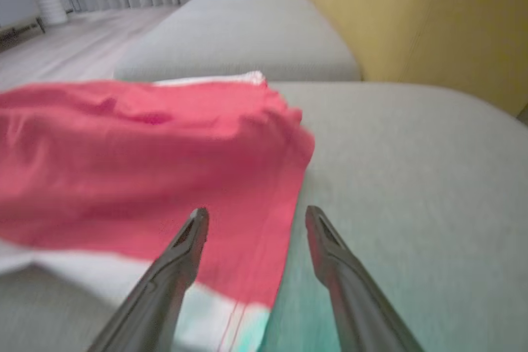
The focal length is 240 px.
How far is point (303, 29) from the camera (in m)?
0.591
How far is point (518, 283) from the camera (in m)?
0.130
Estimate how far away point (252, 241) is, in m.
0.139
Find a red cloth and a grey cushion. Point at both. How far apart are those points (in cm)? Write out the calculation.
Red cloth: pixel (82, 164), depth ≈ 13.1 cm
Grey cushion: pixel (223, 37), depth ≈ 53.6 cm
Difference across the image ≈ 34.0 cm
Depth difference = 53.6 - 13.1 = 40.5 cm
Distance = √(difference across the image² + depth difference²) = √(34.0² + 40.5²) = 52.9 cm
